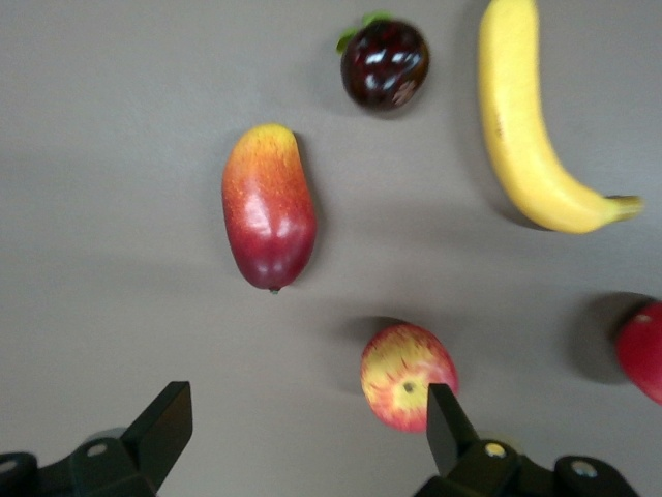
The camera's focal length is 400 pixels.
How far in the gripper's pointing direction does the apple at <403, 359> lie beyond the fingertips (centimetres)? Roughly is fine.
around 11 centimetres
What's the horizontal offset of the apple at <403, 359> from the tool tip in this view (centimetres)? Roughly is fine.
right 6 centimetres
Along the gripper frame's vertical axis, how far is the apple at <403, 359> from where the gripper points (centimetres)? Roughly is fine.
down 2 centimetres
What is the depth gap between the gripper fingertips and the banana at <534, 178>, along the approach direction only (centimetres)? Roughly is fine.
around 12 centimetres
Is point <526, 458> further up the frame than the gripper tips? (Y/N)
N
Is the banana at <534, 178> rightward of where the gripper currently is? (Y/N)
Y
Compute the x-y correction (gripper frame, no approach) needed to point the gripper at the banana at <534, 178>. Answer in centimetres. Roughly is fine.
right 15 centimetres and up 10 centimetres
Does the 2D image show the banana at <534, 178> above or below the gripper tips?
above
